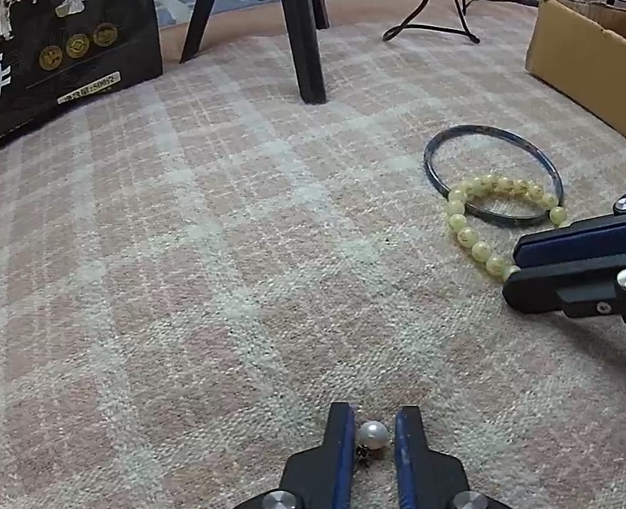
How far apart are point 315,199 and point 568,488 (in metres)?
0.143

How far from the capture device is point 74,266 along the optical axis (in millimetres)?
161

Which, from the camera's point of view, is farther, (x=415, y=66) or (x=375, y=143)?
(x=415, y=66)

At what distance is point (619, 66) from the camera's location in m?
0.208

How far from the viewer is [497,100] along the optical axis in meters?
0.249

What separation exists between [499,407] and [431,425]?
0.074 feet

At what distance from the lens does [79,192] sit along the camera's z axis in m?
0.195

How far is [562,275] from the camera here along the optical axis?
12.6cm

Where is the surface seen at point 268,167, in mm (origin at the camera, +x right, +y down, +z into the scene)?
(-21, -40, 199)

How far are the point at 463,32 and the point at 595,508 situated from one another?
368 millimetres

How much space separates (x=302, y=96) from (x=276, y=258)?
131 mm

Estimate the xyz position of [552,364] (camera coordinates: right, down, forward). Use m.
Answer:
(0.078, 0.035, 0.124)

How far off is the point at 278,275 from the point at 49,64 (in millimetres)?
232

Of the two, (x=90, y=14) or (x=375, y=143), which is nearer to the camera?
(x=375, y=143)

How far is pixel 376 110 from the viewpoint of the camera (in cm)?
23.3

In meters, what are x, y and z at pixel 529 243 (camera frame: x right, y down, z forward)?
(0.081, -0.006, 0.151)

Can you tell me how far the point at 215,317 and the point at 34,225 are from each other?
0.385 feet

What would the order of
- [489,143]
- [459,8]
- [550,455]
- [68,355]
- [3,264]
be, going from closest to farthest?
[550,455] → [68,355] → [3,264] → [489,143] → [459,8]

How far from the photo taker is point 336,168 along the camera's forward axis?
0.196 m

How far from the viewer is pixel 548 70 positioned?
26.8 centimetres

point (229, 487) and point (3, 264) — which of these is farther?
point (3, 264)

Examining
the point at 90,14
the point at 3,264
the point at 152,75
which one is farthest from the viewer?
the point at 152,75

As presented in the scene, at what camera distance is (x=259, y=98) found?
250mm
